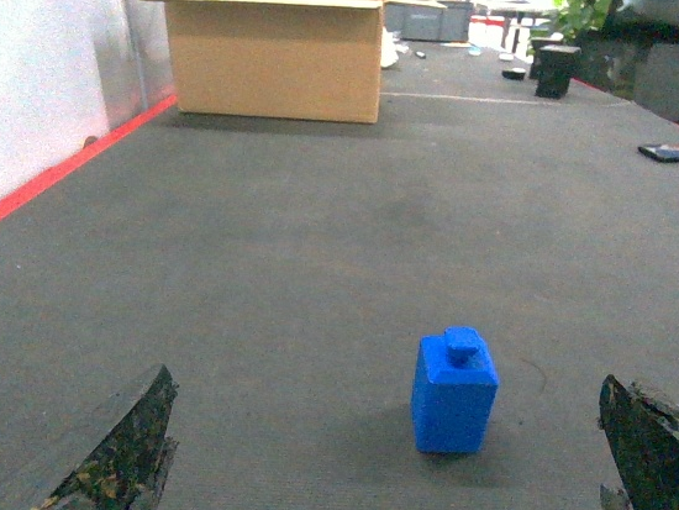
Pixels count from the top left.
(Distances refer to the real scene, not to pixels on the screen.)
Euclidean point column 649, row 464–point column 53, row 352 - 0.47 m
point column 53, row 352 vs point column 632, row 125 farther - point column 632, row 125
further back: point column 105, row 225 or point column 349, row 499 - point column 105, row 225
